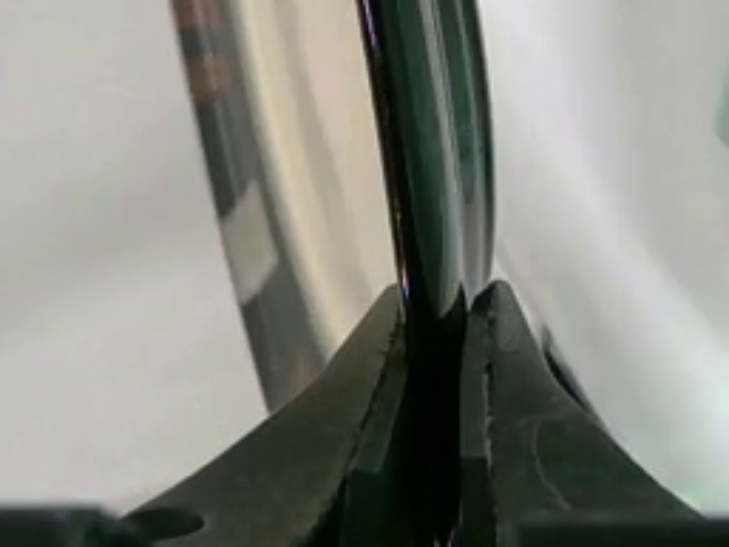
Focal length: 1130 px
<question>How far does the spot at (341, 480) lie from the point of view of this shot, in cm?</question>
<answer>around 8 cm</answer>
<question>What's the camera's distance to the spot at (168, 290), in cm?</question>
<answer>around 73 cm</answer>
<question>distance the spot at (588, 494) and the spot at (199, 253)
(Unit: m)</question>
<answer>around 0.65 m</answer>
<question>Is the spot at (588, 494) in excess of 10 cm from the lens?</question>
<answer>no</answer>
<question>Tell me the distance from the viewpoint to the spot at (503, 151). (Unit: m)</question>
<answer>around 0.59 m</answer>
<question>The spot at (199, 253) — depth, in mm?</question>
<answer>around 715 mm</answer>
